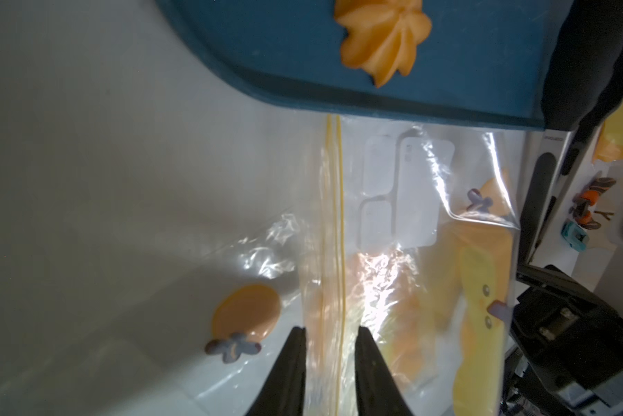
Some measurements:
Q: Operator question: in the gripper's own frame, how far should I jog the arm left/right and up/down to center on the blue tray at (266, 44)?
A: Move 0.020 m to the left and 0.098 m up.
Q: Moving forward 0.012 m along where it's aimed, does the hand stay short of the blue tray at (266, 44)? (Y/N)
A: Y
